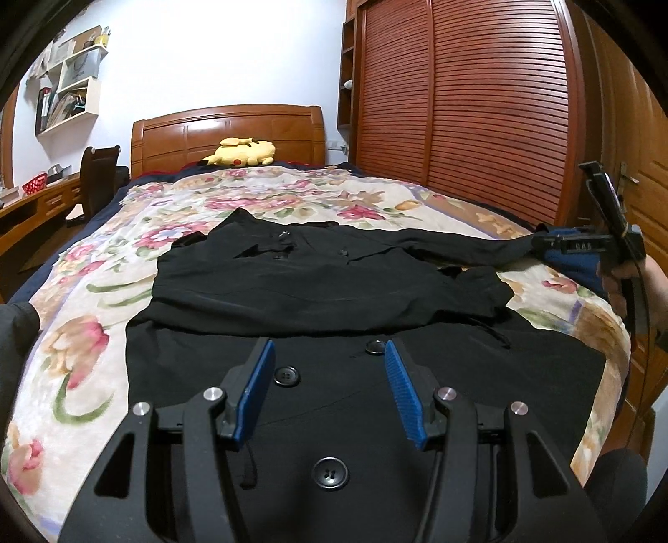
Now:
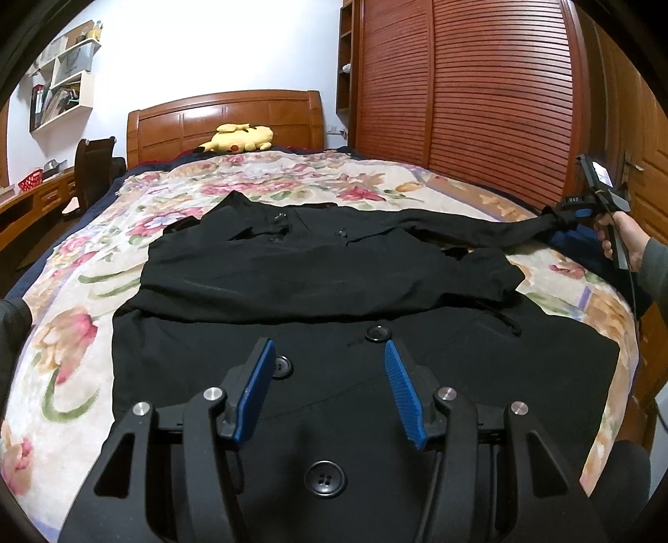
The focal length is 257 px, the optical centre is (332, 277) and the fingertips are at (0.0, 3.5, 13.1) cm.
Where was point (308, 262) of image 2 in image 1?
[313, 280]
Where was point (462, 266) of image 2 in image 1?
[457, 284]
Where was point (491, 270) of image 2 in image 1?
[484, 287]
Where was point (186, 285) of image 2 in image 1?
[198, 299]
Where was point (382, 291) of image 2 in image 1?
[383, 308]
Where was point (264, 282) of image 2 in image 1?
[272, 298]
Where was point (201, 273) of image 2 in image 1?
[211, 288]
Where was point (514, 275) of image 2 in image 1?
[505, 292]
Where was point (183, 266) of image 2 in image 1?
[193, 280]
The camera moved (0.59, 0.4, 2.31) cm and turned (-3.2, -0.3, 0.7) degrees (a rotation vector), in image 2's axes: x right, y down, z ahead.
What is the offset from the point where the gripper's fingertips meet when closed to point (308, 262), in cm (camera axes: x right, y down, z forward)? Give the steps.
Match in image 1: (313, 280)
Lens distortion: small
With the camera's turn undone = (313, 280) rotated by (3.2, 0.3, -0.7) degrees = (314, 266)
Disparity in x = 314 - 308 = 6 px, too small to triangulate
Depth ≈ 30.4 cm
Right of the camera = (x - centre x) * depth / focal length = (308 - 332) * 30.4 / 257 = -2.8 cm
Down from the camera = (y - centre y) * depth / focal length = (262 - 277) * 30.4 / 257 = -1.8 cm
Offset = (right, down, depth) - fingertips = (-2.8, -1.8, 30.4) - (0.0, 3.5, 13.1) = (-2.8, -5.3, 17.3) cm
Between the fingers? no
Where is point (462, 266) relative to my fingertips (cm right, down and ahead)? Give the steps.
Match in image 1: (457, 284)
Lens distortion: small
With the camera's turn undone = (457, 284) rotated by (3.2, 0.3, -0.7) degrees = (459, 268)
Disparity in x = 459 - 462 = -3 px, too small to triangulate
Depth ≈ 30.2 cm
Right of the camera ≈ 16.9 cm
Down from the camera ≈ -1.5 cm
Offset = (right, down, depth) - fingertips = (16.9, -1.5, 30.2) - (0.0, 3.5, 13.1) = (16.9, -5.0, 17.1) cm
Between the fingers? no
